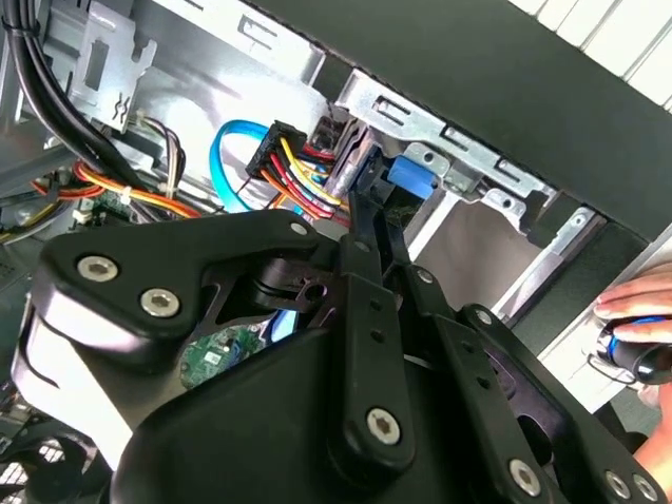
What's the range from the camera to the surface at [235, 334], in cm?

36.8 cm.

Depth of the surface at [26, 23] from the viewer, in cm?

15.2 cm.

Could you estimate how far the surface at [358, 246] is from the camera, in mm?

119 mm.

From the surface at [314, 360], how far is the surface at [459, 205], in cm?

24.2 cm.

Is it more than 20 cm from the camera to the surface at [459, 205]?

Yes.

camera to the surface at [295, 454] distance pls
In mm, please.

62 mm.

